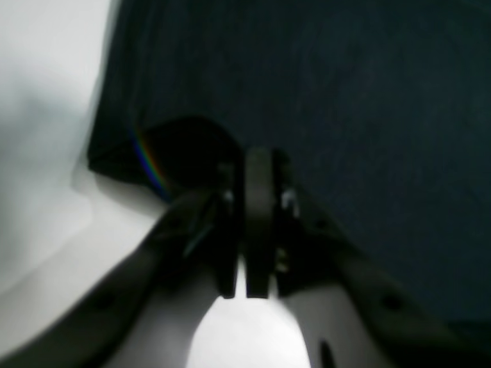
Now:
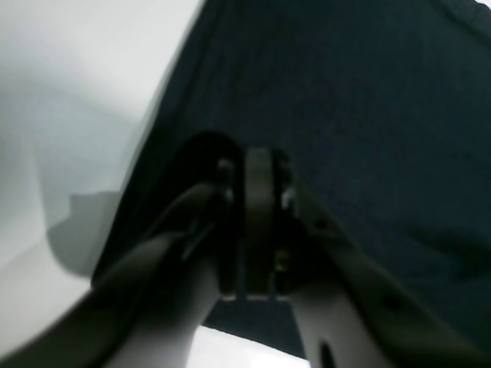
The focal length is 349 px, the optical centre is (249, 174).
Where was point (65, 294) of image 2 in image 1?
[79, 133]
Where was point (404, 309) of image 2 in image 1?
on the gripper
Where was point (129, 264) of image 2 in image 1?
on the gripper
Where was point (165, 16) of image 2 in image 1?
out of view
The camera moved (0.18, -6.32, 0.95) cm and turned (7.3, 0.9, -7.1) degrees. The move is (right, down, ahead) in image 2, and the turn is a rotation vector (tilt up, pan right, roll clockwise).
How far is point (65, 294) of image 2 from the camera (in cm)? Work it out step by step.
Match in image 1: (79, 133)
Lens distortion: small
With the camera's turn undone = (79, 133) rotated by (-7.3, -0.9, 7.1) degrees = (78, 156)
Parallax in y = 156 - 294 = -138 px
Pixels from centre = 156 - 174 = -18 px
Depth = (focal length * move down - pixels from centre * move ahead) / parallax = (349 * (-6.32) - (-18) * 0.95) / (-138) = (-2205.68 - (-17.1)) / (-138) = -2188.58 / (-138) = 15.9 cm
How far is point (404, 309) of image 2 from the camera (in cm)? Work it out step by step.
Match in image 1: it moves with the camera, so can't triangulate
Depth ~ 6.1 cm
